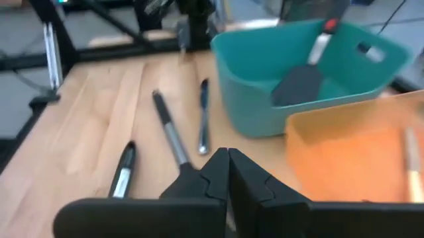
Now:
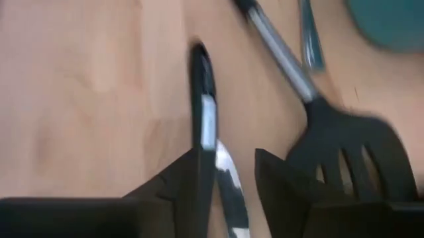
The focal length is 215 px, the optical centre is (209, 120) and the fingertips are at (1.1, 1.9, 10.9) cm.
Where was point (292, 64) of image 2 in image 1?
[179, 149]
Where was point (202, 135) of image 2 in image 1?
[115, 190]
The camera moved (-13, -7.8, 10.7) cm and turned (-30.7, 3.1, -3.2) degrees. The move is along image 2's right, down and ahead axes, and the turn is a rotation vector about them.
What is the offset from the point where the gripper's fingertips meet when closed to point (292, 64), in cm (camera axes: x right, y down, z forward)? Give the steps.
Match in image 1: (179, 149)
Lens distortion: small
Without the rotation = (179, 149) rotated by (30.7, -3.1, 3.2) degrees = (166, 26)
Shift in x = 166 - 292 = -126 px
Pixels from centre = 166 - 209 = -43 px
Depth = (focal length · move right - pixels from centre · move ahead) / shift = (215 · (-13) - (-43) · 10.7) / (-126) = (-2795 - (-460.1)) / (-126) = -2334.9 / (-126) = 18.5 cm
Right of the camera = (x - centre x) · depth / focal length = (292 - 209) · 18.5 / 215 = 7.1 cm
Down from the camera = (y - centre y) · depth / focal length = (64 - 120) · 18.5 / 215 = -4.8 cm
Offset = (right, down, depth) - fingertips = (7.1, -4.8, 18.5) - (1.1, 1.9, 10.9) = (6.0, -6.7, 7.6) cm
Would the fingertips close on that exact spot? no
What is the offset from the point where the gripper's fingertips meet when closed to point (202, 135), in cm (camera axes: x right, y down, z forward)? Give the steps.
Match in image 1: (115, 190)
Lens distortion: small
Without the rotation = (115, 190) rotated by (30.7, -3.1, 3.2) degrees = (102, 66)
Shift in x = 102 - 202 = -100 px
Pixels from centre = 102 - 209 = -107 px
Depth = (focal length · move right - pixels from centre · move ahead) / shift = (215 · (-13) - (-107) · 10.7) / (-100) = (-2795 - (-1144.9)) / (-100) = -1650.1 / (-100) = 16.5 cm
Right of the camera = (x - centre x) · depth / focal length = (202 - 209) · 16.5 / 215 = -0.5 cm
Down from the camera = (y - centre y) · depth / focal length = (135 - 120) · 16.5 / 215 = 1.2 cm
Offset = (right, down, depth) - fingertips = (-0.5, 1.2, 16.5) - (1.1, 1.9, 10.9) = (-1.6, -0.7, 5.6) cm
Would the fingertips close on that exact spot? no
